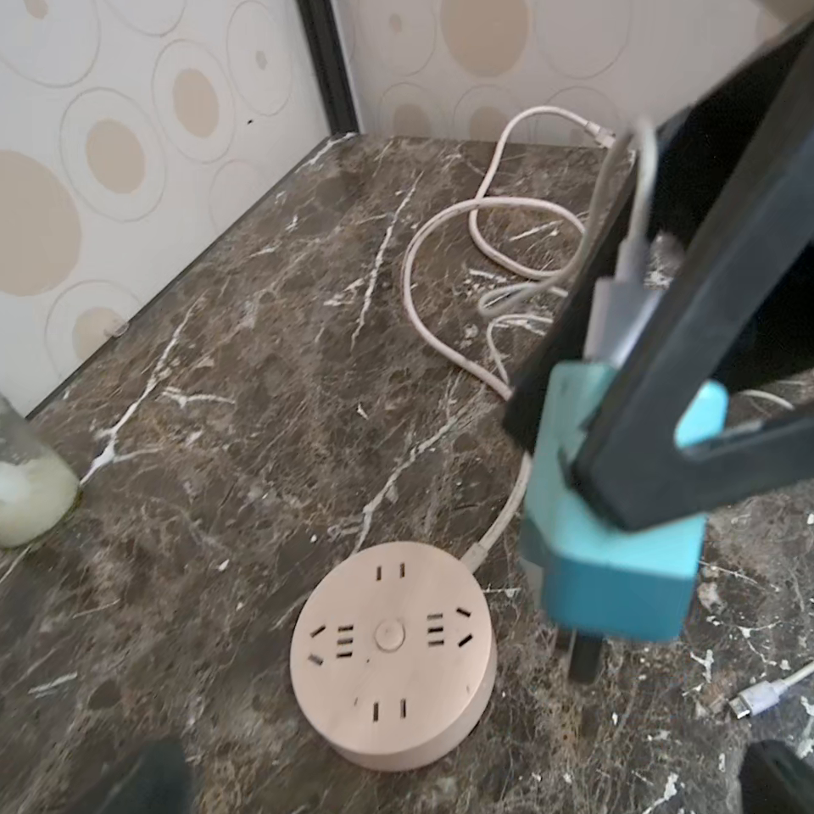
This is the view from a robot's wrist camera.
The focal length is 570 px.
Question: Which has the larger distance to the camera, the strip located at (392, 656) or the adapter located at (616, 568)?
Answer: strip

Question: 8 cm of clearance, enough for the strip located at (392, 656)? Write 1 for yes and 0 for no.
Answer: 0

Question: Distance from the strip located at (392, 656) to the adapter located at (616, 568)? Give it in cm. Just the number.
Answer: 20.3

